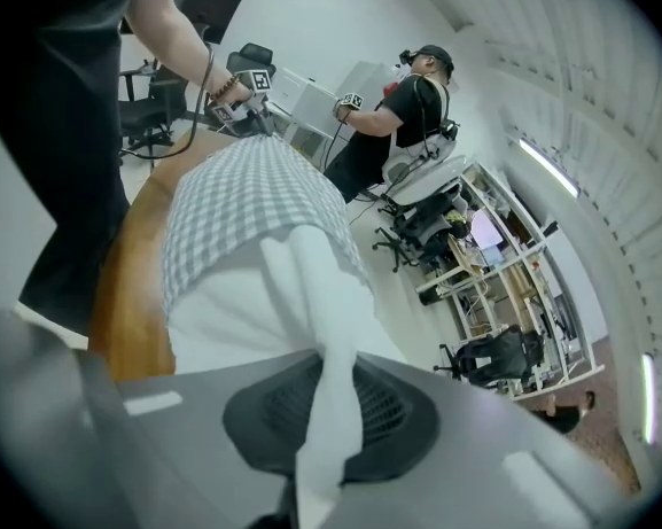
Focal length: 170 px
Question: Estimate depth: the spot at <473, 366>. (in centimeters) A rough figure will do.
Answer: 126 centimeters

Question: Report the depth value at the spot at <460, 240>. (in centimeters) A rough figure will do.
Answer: 198 centimeters

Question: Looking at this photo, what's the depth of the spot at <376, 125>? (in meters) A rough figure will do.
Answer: 0.62 meters

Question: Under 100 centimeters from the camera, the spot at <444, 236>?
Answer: no

